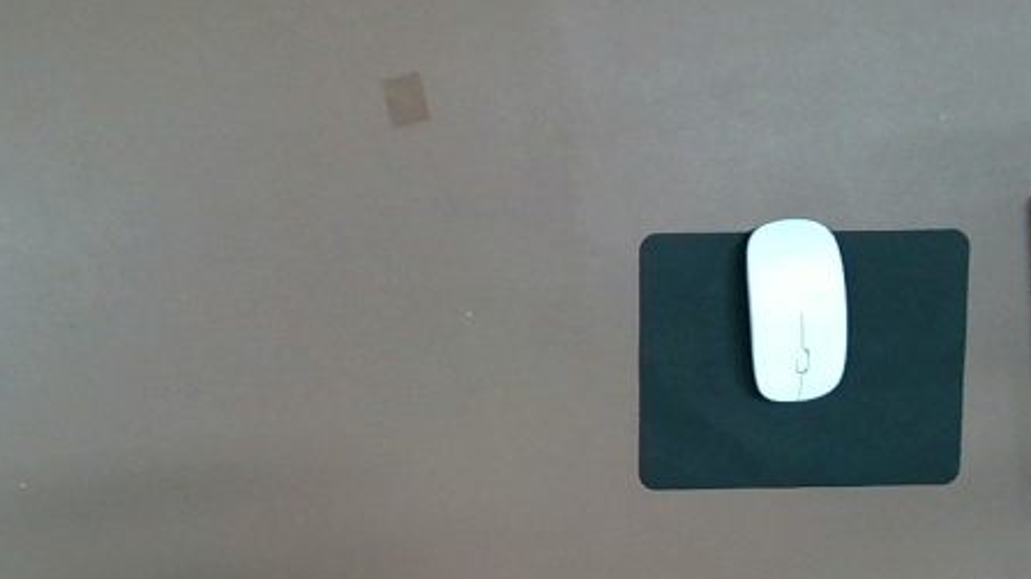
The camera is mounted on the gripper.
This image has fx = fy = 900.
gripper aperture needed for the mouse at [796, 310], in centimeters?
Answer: 5.9 cm
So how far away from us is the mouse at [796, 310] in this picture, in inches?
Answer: 21.3 in
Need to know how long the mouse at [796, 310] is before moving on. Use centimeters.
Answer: 11.1 cm
